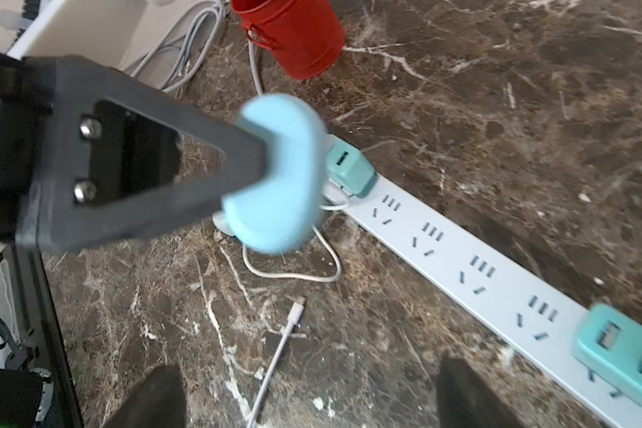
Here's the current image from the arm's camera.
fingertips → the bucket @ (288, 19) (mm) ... 384
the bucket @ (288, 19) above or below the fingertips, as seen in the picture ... above
